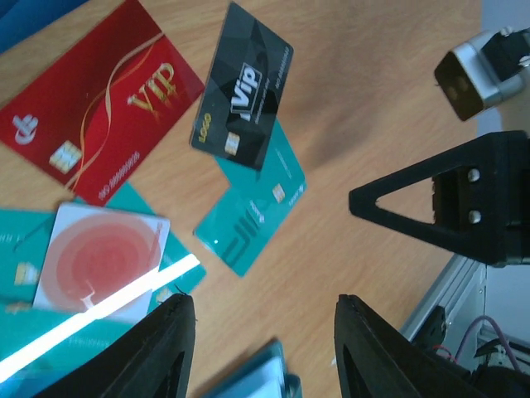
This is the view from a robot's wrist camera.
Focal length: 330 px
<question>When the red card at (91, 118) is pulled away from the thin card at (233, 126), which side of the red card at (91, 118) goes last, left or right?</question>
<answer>Right</answer>
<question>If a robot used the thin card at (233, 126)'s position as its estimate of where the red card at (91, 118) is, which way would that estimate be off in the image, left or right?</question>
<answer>Right</answer>
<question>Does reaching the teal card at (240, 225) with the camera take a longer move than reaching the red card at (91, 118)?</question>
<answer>Yes</answer>
